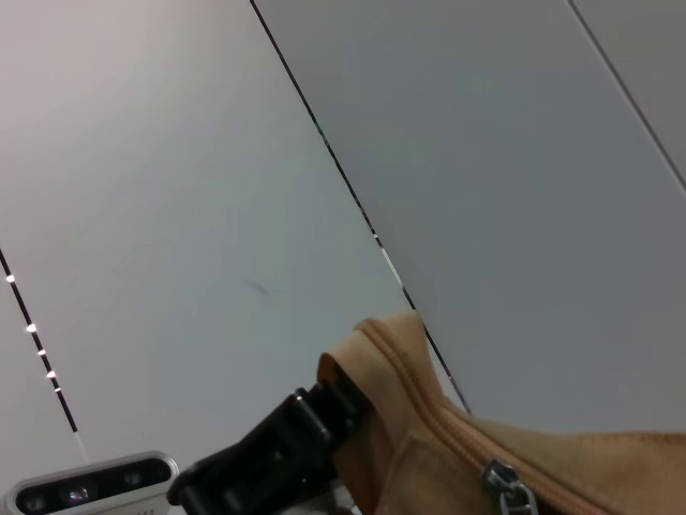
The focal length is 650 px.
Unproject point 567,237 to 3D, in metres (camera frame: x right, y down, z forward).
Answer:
(0.200, -0.020, 0.600)

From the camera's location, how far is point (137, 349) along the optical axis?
701 millimetres

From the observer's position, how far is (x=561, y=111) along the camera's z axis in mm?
559

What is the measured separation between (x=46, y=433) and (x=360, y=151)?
0.459m

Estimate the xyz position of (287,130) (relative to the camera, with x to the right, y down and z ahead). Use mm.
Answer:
(-79, -162, 819)

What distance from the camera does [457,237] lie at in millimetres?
710

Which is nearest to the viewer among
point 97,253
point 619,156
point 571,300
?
point 619,156

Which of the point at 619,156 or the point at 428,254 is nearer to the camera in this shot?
the point at 619,156

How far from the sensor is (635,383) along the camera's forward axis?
0.599 m

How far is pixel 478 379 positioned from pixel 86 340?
43.7cm

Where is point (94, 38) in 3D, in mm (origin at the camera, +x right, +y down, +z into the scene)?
(-303, -262, 778)

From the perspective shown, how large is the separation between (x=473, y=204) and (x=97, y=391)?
0.436 metres

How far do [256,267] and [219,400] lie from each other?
15.6 cm

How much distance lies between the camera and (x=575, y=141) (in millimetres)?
559

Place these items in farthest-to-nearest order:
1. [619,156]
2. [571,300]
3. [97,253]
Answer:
[97,253] → [571,300] → [619,156]

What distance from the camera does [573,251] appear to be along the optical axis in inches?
23.62

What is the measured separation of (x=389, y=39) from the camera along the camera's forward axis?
68.7 cm

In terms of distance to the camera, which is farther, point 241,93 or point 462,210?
point 241,93

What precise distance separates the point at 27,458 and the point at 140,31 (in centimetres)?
50.2

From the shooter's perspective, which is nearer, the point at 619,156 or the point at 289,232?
the point at 619,156

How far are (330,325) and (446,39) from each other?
0.343 meters

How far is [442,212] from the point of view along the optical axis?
0.714 m

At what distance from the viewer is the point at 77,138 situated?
742 mm
